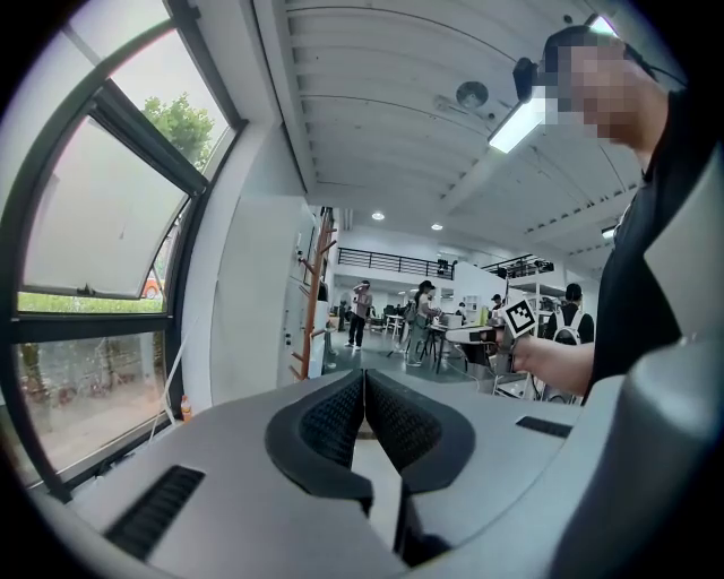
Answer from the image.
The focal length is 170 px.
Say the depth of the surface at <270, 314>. 2.7 feet.
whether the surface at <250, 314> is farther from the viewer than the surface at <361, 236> No.
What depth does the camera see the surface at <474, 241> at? 13.6 feet.
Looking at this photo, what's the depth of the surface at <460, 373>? 8.9 feet.
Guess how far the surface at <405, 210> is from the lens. 7.9 feet.
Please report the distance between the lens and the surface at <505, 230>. 8.3 feet.
